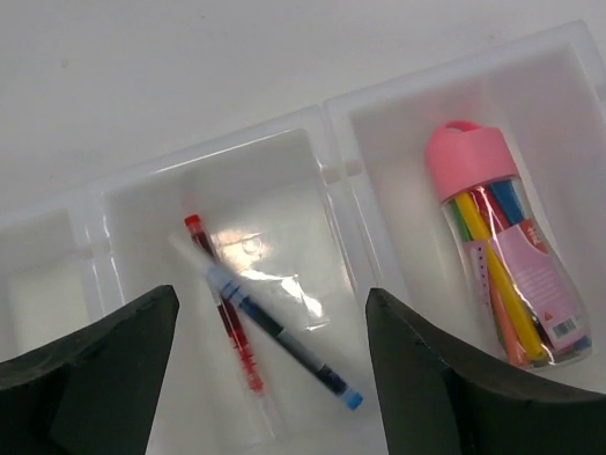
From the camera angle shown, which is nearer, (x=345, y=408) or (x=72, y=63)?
(x=345, y=408)

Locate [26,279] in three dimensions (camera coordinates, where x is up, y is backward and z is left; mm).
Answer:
(-34, -290, 183)

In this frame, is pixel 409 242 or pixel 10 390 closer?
pixel 10 390

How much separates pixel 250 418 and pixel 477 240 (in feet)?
0.526

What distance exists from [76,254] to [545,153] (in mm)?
236

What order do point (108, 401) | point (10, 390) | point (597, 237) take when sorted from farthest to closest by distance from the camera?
point (597, 237), point (108, 401), point (10, 390)

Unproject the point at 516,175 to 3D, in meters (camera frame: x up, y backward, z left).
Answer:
(0.027, -0.237, -0.110)

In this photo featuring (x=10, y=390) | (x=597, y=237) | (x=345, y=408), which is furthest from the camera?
(x=345, y=408)

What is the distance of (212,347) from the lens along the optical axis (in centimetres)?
26.7

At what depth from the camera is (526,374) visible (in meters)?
0.079

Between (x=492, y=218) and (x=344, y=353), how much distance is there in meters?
0.110

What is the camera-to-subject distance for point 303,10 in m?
0.305

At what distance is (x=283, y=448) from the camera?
243mm

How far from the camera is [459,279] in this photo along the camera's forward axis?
0.260m

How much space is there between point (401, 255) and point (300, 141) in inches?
3.77

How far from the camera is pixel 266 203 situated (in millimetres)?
279

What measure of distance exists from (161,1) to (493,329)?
30.0cm

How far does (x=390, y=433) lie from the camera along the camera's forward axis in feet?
0.371

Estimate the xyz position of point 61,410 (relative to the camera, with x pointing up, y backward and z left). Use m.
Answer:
(-0.031, -0.074, 0.041)

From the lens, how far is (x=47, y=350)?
0.089m

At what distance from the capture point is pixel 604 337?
22.0 centimetres

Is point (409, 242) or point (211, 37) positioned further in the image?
point (211, 37)

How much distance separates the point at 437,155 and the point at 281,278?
0.113 m
